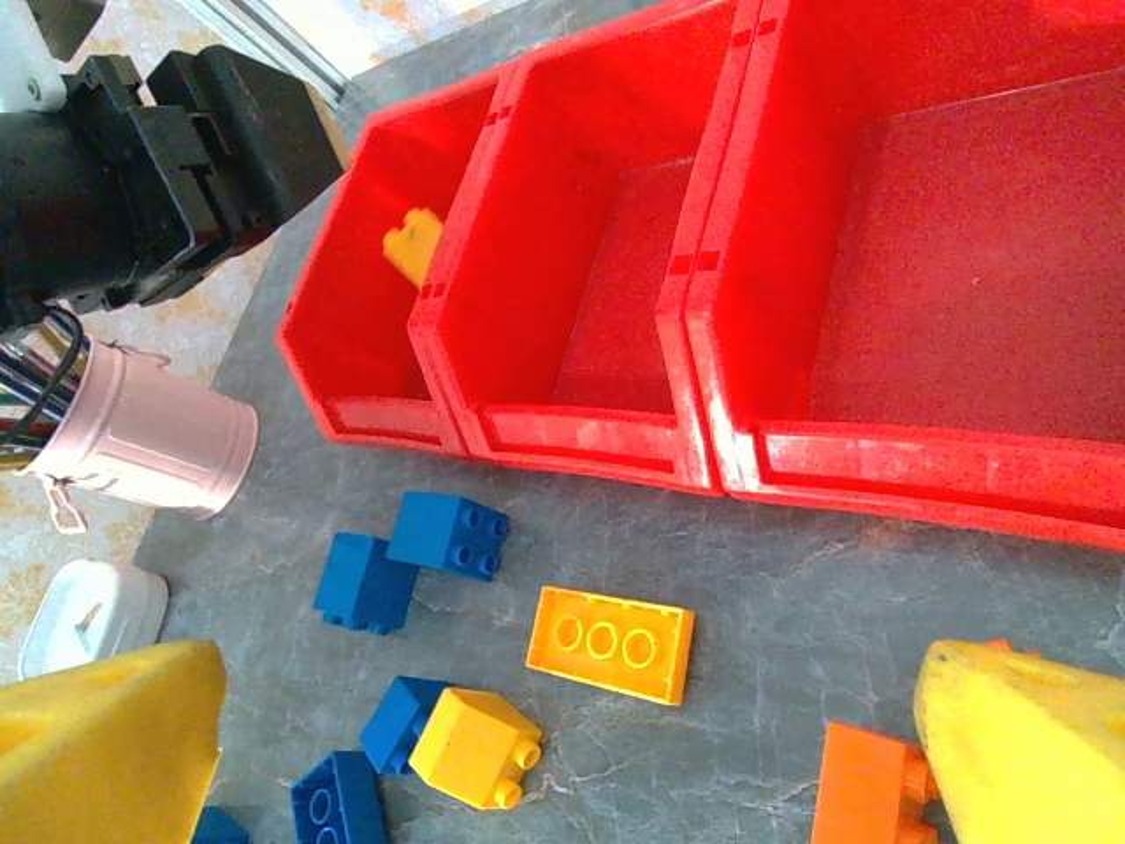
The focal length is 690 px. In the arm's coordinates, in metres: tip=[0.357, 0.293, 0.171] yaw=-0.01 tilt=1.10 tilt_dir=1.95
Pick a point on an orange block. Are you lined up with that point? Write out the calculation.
Orange block: pixel (876, 781)
Spot straight below the gripper: (847, 733)
Offset right in the image ≈ 0.005 m
Offset up in the image ≈ -0.011 m
Image right, in the arm's axes = (cos(yaw), sin(yaw)) = (cos(-0.01), sin(-0.01)) = (1.000, -0.010)
Image up, in the arm's axes = (-sin(yaw), cos(yaw)) = (0.010, 1.000)
Move = offset right × image right + offset up × image up = 0.005 × (1.000, -0.010) + (-0.011) × (0.010, 1.000) = (0.005, -0.011) m
Target = tip + move = (0.357, 0.293) + (0.005, -0.011) = (0.362, 0.282) m
Distance to move = √(0.005² + (-0.011)²) = 0.012 m
Lined up (within 0.02 m)? 0.012 < 0.02, so yes
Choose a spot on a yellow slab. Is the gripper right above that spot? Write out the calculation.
Yellow slab: pixel (623, 646)
Spot straight below the gripper: (847, 733)
Offset right in the image ≈ -0.077 m
Offset up in the image ≈ 0.033 m
Image right, in the arm's axes = (cos(yaw), sin(yaw)) = (cos(-0.01), sin(-0.01)) = (1.000, -0.010)
Image up, in the arm's axes = (-sin(yaw), cos(yaw)) = (0.010, 1.000)
Move = offset right × image right + offset up × image up = -0.077 × (1.000, -0.010) + 0.033 × (0.010, 1.000) = (-0.077, 0.034) m
Target = tip + move = (0.357, 0.293) + (-0.077, 0.034) = (0.280, 0.327) m
Distance to move = √((-0.077)² + 0.034²) = 0.084 m
Lined up (within 0.02 m)? 0.084 ≥ 0.02, so no
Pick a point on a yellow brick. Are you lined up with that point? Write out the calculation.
Yellow brick: pixel (475, 755)
Spot straight below the gripper: (847, 733)
Offset right in the image ≈ -0.137 m
Offset up in the image ≈ 0.000 m
Image right, in the arm's axes = (cos(yaw), sin(yaw)) = (cos(-0.01), sin(-0.01)) = (1.000, -0.010)
Image up, in the arm's axes = (-sin(yaw), cos(yaw)) = (0.010, 1.000)
Move = offset right × image right + offset up × image up = -0.137 × (1.000, -0.010) + 0.000 × (0.010, 1.000) = (-0.137, 0.001) m
Target = tip + move = (0.357, 0.293) + (-0.137, 0.001) = (0.220, 0.294) m
Distance to move = √((-0.137)² + 0.001²) = 0.137 m
Lined up (within 0.02 m)? 0.137 ≥ 0.02, so no
